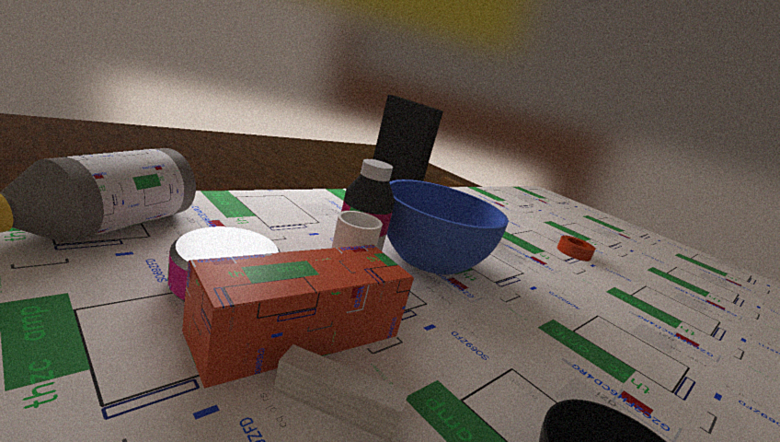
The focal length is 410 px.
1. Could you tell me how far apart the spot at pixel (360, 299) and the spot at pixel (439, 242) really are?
5.8 inches
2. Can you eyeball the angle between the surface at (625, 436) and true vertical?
13 deg
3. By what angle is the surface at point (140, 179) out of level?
54 deg
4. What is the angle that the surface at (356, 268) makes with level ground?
0 deg
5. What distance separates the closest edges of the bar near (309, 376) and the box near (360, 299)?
0.2 inches
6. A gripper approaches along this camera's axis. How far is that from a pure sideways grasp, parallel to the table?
20 deg
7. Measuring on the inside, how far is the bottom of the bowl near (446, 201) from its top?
2.8 inches
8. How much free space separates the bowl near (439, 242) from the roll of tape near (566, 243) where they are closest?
7.8 inches
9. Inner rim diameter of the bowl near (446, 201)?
5.4 inches
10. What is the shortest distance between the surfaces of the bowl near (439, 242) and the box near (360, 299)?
3.0 inches
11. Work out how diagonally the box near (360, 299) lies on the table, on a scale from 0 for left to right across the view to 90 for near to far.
37 deg
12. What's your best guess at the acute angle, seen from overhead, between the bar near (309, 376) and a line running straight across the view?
16 deg
